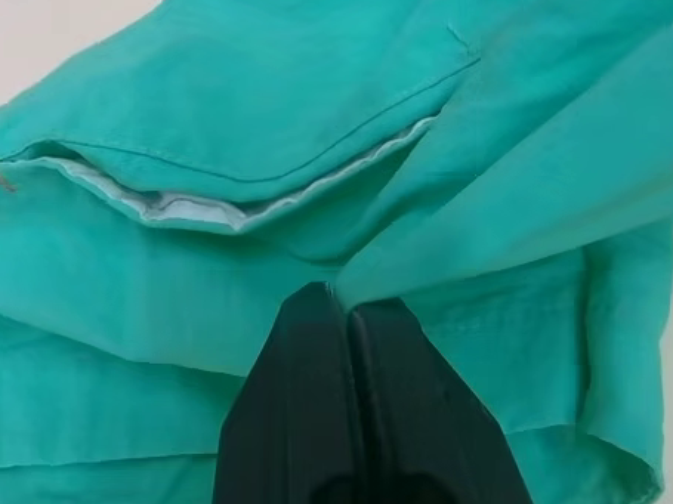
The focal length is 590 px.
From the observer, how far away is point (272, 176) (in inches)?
4.84

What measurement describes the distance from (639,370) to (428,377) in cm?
6.1

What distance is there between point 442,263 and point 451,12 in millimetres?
76

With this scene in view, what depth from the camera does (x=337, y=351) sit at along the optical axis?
7.3cm

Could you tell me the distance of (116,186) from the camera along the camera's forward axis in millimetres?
132

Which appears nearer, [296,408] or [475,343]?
[296,408]

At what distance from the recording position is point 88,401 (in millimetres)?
133

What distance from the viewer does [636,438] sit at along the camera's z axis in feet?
0.35

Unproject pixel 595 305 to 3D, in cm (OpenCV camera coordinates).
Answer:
(4.9, 1.0, 11.5)

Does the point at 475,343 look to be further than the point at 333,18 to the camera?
No

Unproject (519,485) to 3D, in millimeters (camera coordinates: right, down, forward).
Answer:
(19, 24, 62)

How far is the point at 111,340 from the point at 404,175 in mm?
74

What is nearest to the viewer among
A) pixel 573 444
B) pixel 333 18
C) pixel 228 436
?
pixel 228 436

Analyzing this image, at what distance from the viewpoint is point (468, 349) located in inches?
4.44

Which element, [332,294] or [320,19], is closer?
[332,294]

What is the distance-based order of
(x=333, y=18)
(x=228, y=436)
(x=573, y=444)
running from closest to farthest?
(x=228, y=436), (x=573, y=444), (x=333, y=18)

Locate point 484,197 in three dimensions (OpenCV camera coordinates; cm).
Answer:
(2.2, -0.8, 9.0)

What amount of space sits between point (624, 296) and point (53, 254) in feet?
0.41

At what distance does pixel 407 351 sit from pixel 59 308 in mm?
94

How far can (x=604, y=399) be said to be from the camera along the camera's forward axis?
10.9cm

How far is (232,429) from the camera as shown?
6.5 centimetres

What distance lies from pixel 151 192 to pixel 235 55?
0.147 feet

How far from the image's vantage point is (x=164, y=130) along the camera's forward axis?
13.4cm
